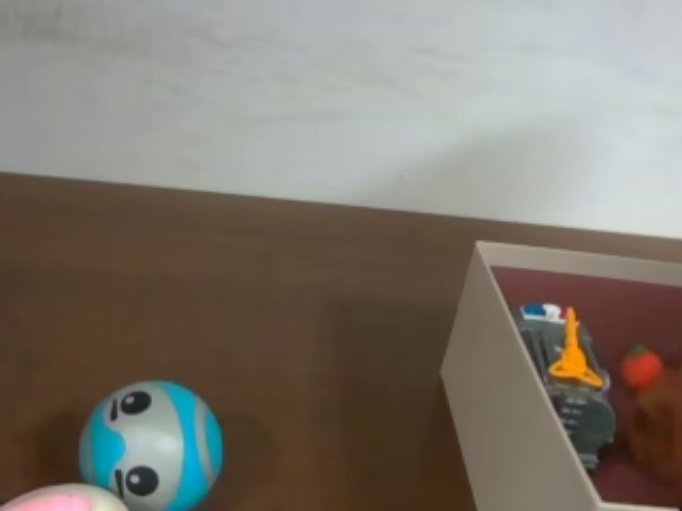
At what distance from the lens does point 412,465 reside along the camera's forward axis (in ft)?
1.157

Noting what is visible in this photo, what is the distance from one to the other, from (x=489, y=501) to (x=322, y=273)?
24.4 centimetres

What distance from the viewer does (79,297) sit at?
1.457ft

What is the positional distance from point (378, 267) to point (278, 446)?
0.217 metres

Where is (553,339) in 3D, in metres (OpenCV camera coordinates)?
(0.106, 0.042, 0.344)

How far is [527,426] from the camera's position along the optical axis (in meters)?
0.281

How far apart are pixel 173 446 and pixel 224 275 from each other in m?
0.233

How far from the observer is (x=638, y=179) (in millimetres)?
659

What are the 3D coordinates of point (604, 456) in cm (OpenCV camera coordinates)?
(14.5, 11.1, 37.4)

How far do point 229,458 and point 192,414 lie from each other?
65 millimetres

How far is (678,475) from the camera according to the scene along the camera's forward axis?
33.5cm

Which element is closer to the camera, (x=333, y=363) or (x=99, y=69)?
(x=333, y=363)

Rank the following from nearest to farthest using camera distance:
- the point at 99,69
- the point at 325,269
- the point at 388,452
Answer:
the point at 388,452 → the point at 325,269 → the point at 99,69

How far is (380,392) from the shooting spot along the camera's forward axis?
40.3cm

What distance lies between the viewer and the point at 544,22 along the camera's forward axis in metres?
0.582

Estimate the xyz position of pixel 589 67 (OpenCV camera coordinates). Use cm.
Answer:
(21.5, -16.3, 60.3)

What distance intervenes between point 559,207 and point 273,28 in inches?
12.31

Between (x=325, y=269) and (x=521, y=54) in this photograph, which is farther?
(x=521, y=54)

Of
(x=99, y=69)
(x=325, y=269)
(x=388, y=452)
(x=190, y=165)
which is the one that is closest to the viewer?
(x=388, y=452)

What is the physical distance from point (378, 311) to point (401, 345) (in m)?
0.040

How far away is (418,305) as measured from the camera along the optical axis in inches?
19.62

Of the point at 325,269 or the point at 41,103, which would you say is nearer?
the point at 325,269

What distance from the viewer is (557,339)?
1.126 ft
